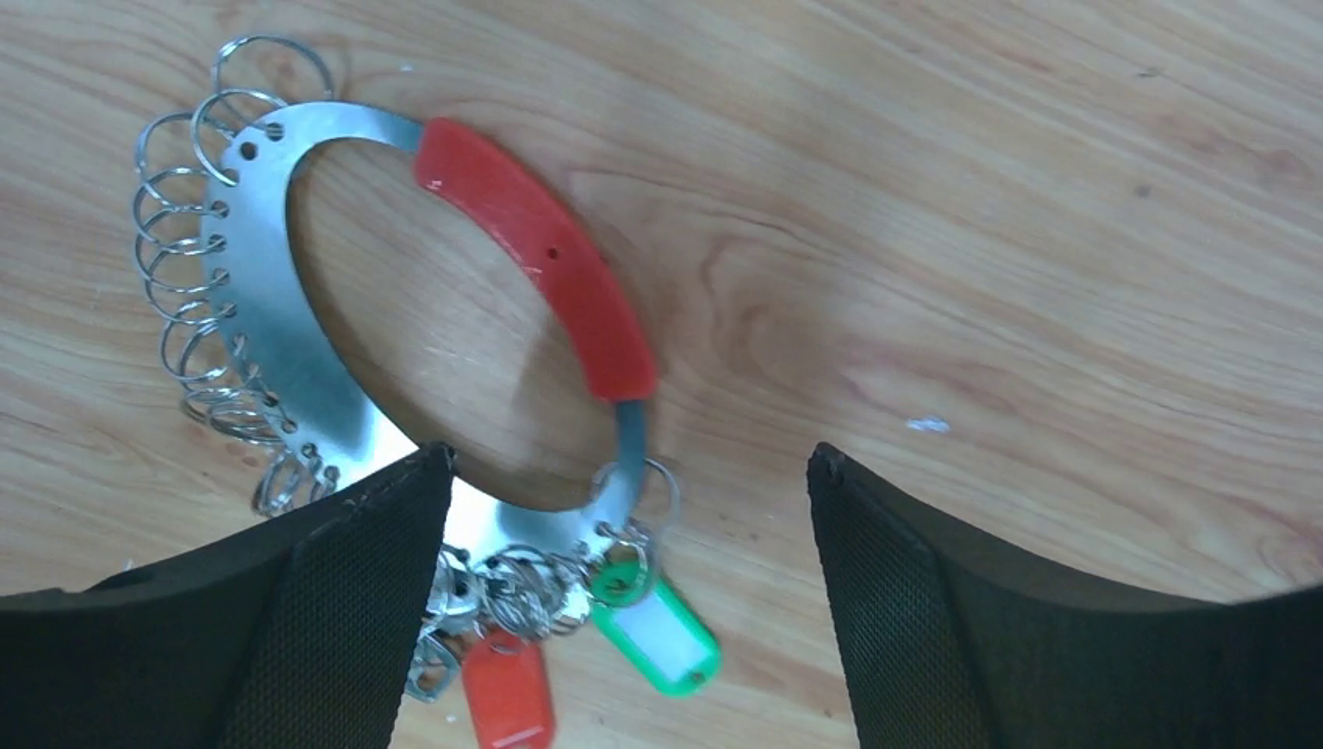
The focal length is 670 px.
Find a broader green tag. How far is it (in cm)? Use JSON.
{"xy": [654, 631], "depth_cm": 18.9}
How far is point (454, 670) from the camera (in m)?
0.199
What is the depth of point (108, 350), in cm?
17.9
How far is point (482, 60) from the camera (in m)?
0.156
